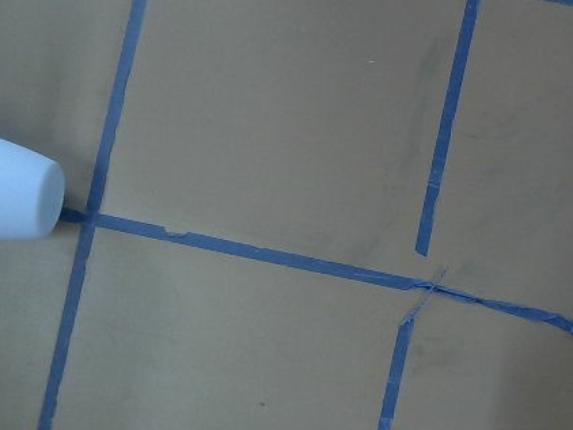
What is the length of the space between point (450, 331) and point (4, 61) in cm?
38.4

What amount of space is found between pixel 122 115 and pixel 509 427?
1.212 feet

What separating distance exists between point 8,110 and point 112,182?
0.092 metres

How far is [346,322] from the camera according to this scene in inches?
18.23

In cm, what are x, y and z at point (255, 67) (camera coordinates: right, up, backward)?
(-2.2, 11.0, -47.9)

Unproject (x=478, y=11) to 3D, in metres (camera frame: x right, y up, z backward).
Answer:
(0.145, 0.154, -0.473)

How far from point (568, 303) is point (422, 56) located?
0.216 metres

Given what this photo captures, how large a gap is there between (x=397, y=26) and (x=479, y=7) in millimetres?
65

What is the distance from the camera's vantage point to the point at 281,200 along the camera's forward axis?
47.1 centimetres

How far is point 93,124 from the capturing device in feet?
1.582

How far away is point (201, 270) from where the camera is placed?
471mm

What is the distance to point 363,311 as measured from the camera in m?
0.463

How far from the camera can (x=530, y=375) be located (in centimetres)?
45.4

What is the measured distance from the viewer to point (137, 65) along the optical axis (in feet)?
1.585

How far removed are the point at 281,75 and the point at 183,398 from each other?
0.249 metres

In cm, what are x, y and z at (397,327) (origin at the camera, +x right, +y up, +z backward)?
(8.2, -8.4, -46.1)

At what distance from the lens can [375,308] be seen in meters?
0.463

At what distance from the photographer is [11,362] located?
47.3cm
